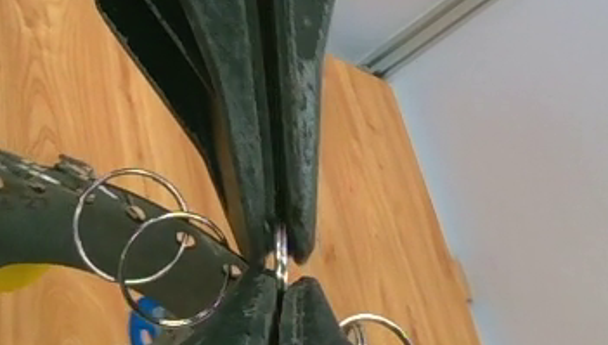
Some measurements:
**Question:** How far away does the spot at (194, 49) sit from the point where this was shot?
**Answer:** Roughly 15.4 centimetres

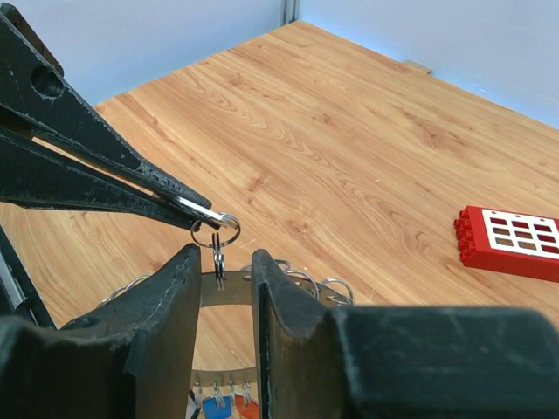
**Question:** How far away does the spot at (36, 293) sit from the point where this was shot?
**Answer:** Roughly 36.9 centimetres

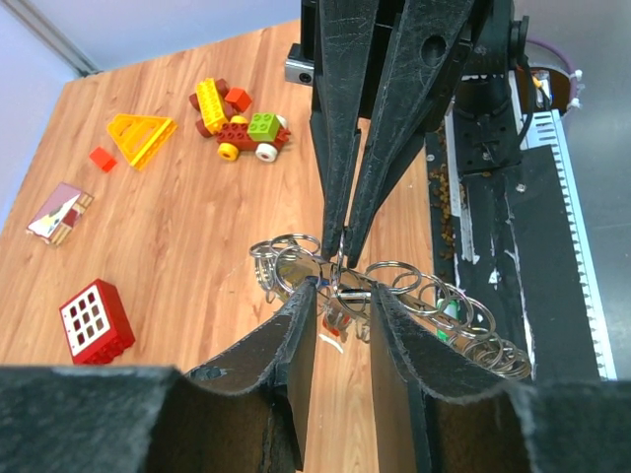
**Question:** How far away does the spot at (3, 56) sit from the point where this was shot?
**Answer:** Roughly 78.5 centimetres

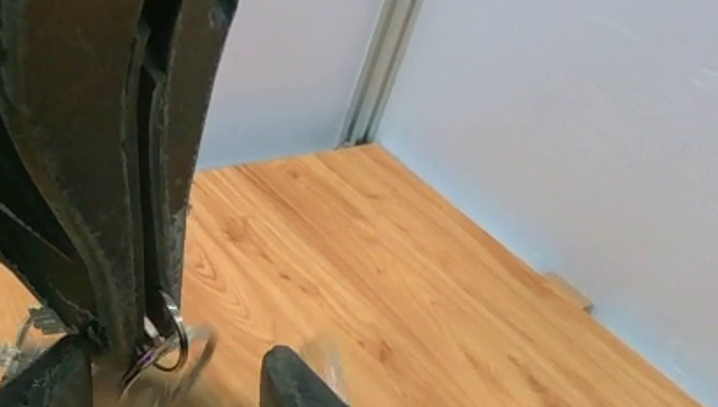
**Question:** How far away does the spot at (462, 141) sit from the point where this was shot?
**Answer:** Roughly 88.9 centimetres

